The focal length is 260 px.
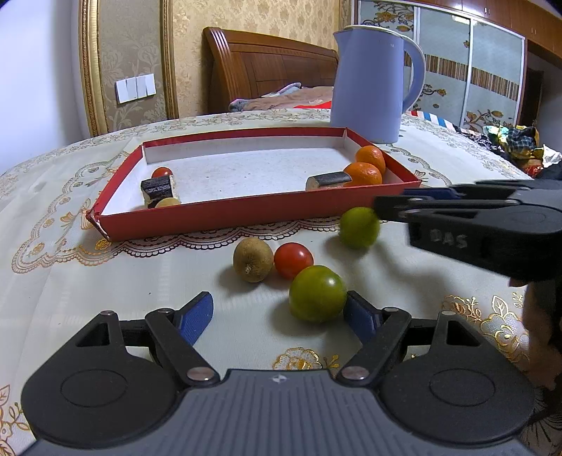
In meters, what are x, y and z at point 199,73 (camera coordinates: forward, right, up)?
(1.050, -0.377, 0.768)

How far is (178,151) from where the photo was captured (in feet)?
1.129

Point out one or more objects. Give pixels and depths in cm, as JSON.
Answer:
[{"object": "green tomato", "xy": [317, 293], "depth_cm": 14.0}]

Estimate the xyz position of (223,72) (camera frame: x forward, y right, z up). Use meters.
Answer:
(1.045, -0.258, 0.753)

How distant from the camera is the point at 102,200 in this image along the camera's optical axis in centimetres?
21.0

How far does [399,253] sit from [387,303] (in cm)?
5.8

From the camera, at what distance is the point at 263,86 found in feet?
4.316

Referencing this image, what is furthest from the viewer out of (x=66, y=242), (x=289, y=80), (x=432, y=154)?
(x=289, y=80)

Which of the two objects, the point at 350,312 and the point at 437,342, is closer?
the point at 437,342

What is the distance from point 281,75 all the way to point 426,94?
2.446 metres

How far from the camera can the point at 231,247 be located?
0.681ft

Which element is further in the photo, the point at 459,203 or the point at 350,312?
the point at 350,312

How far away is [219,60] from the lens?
1.017 meters

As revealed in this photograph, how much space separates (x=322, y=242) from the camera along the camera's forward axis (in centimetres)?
21.4

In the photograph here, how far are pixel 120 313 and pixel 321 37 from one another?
2.635 m

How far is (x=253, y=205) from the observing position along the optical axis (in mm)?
211

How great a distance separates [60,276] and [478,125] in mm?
3876

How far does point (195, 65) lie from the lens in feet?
3.302
